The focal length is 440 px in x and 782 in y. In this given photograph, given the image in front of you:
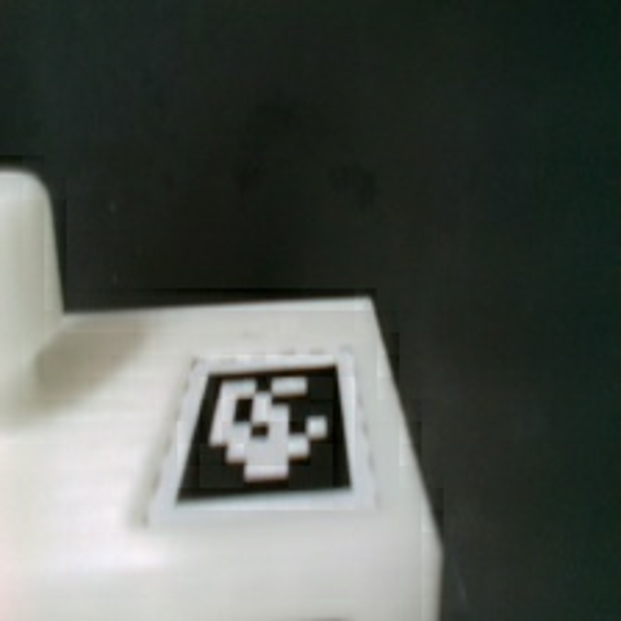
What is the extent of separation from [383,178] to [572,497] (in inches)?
3.73

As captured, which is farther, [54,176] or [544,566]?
[544,566]

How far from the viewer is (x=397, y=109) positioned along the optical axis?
0.425 ft

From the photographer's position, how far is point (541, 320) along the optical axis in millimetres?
143

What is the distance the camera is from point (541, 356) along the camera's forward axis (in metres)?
0.145

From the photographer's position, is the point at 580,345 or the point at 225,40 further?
the point at 580,345

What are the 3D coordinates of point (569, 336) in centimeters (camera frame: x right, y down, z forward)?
(8.4, 0.6, 14.5)

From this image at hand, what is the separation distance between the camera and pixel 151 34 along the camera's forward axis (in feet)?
0.402

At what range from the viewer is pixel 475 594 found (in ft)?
0.525

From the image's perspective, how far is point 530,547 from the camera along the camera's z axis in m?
0.158

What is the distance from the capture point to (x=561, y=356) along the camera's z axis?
146 millimetres

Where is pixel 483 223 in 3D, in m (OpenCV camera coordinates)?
(0.053, -0.014, 0.137)

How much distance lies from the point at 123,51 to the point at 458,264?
0.346 ft

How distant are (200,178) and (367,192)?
0.050 metres

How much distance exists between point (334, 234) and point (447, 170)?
36 millimetres

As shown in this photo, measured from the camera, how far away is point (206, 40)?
0.405 feet

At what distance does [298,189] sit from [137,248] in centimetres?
4.9

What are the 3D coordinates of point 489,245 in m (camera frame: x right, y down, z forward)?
(0.055, -0.011, 0.138)

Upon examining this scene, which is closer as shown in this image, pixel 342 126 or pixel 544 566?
pixel 342 126

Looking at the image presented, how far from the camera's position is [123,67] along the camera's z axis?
124mm
